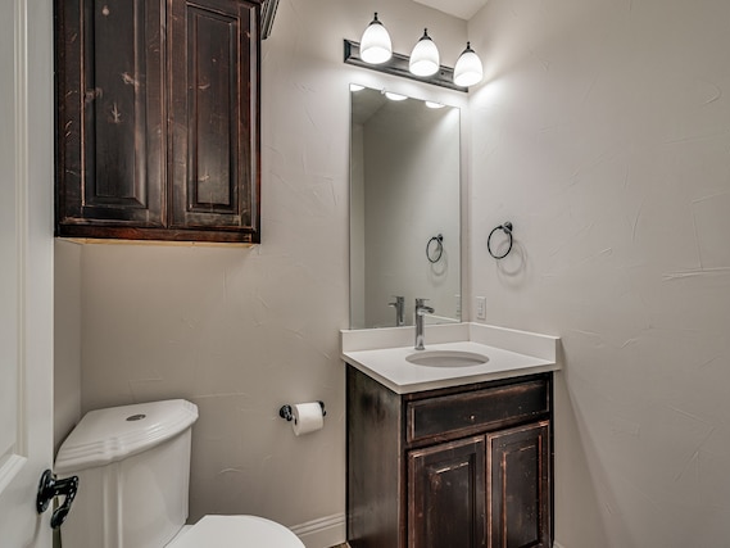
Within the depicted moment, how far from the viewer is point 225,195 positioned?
1.26 metres

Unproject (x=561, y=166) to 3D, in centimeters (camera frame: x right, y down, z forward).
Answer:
(81, -45, 157)

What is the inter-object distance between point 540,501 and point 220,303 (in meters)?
1.57

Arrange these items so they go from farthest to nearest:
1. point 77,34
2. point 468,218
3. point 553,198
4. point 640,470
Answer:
1. point 468,218
2. point 553,198
3. point 640,470
4. point 77,34

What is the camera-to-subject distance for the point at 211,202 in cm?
124

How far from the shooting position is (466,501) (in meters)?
1.42

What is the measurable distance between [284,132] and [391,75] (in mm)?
661

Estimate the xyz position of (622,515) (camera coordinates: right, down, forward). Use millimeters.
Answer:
(934, 874, 1370)

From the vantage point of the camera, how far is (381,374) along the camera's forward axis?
56.8 inches

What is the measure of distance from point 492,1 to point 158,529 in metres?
2.65

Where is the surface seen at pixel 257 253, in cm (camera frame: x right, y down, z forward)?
(-47, -9, 163)

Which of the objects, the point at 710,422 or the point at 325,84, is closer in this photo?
the point at 710,422

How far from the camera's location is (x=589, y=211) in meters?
1.46

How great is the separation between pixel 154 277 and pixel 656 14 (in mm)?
1996

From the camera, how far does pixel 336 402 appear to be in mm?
1783

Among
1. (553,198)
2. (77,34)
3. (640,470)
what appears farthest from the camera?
(553,198)

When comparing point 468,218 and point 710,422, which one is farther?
point 468,218

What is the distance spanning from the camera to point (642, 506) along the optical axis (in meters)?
1.31

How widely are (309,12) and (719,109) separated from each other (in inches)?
62.6

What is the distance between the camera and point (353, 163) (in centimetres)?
181

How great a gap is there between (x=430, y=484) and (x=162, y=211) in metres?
1.31

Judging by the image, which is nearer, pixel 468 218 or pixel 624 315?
pixel 624 315

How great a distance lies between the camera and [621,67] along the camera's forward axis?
1355 mm
